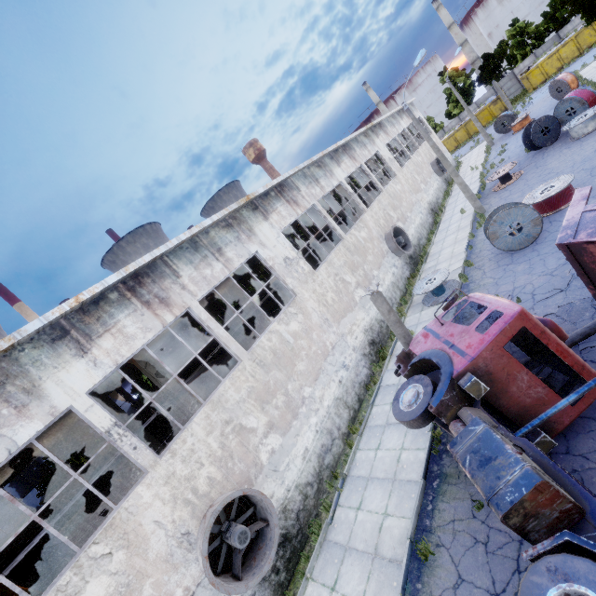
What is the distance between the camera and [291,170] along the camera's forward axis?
52.1ft

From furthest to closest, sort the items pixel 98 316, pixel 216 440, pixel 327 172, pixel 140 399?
pixel 140 399 > pixel 327 172 > pixel 216 440 > pixel 98 316

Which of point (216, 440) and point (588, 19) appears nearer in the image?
point (216, 440)

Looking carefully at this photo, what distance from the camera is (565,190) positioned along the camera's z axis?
1378cm

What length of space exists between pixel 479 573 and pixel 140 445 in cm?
821

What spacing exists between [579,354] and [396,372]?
4.85 metres

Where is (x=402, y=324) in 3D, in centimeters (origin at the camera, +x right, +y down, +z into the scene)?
(306, 78, 871)

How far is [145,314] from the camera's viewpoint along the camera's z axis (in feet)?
30.2

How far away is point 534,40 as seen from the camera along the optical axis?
44188 mm

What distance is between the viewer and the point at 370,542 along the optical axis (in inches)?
317

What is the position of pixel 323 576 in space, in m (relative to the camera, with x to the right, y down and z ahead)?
(0.71, 7.69, 8.22)

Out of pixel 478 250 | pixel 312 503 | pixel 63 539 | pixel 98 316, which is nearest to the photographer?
pixel 63 539

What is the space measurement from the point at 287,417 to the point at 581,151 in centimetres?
2196

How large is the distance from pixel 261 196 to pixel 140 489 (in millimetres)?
12097

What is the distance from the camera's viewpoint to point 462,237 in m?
19.7

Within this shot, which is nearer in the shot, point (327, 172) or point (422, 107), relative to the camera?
point (327, 172)

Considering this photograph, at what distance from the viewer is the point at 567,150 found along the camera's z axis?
18.6 metres

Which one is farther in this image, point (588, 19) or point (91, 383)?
point (588, 19)

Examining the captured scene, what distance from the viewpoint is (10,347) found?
6.98 meters

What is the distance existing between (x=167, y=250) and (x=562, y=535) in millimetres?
10931

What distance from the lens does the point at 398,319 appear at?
28.4ft

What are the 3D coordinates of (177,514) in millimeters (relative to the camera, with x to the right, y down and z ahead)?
(-3162, 5676, 7812)

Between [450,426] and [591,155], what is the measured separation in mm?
18882
